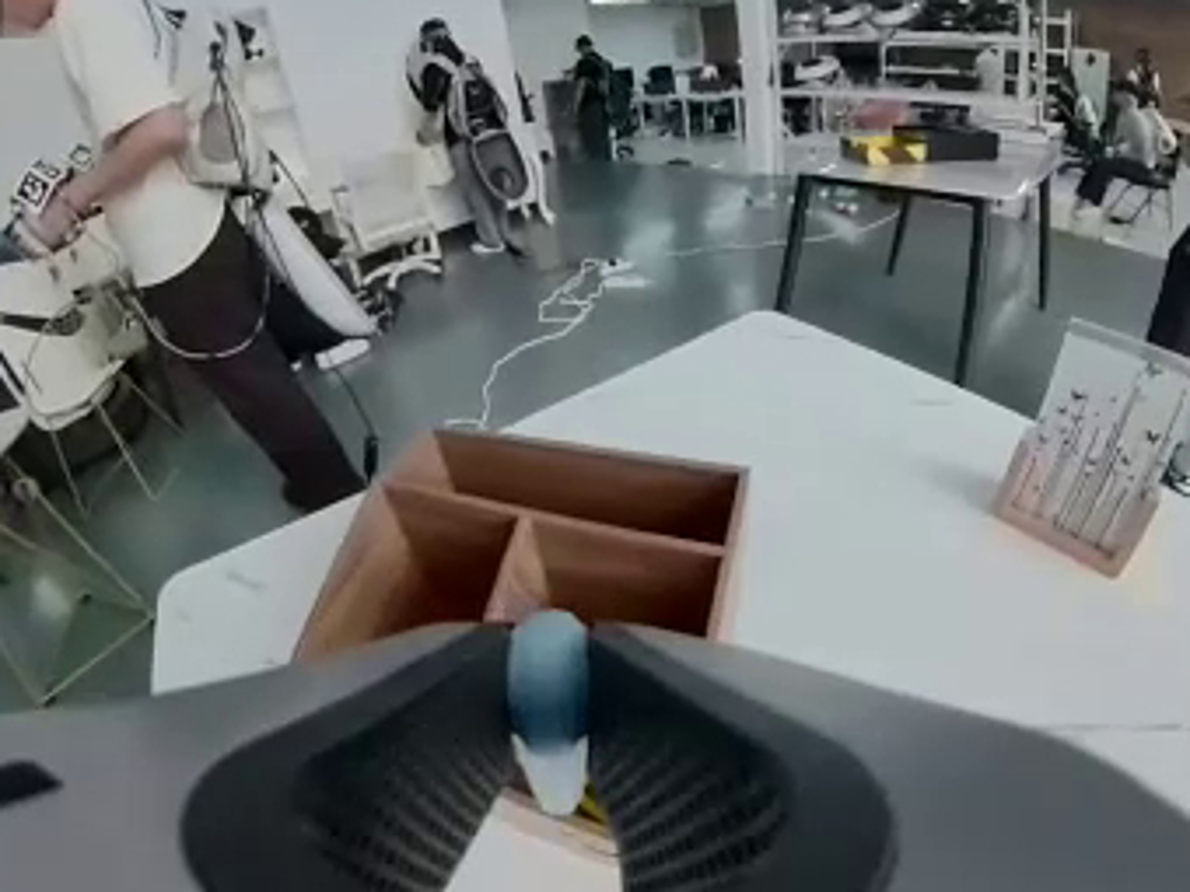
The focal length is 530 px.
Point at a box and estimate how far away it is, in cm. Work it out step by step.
Pixel: (484, 529)
Edges: (345, 546), (737, 524)
Apparent size = sqrt((737 - 345)**2 + (546 - 524)**2) = 393 px
Actual size ~ 21.0 cm
Depth = focal length * actual size / apparent size = 530 * 21.0 / 393 = 28.3 cm
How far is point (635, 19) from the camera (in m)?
5.304
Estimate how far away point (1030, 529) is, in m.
0.288
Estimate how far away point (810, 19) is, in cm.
342.6
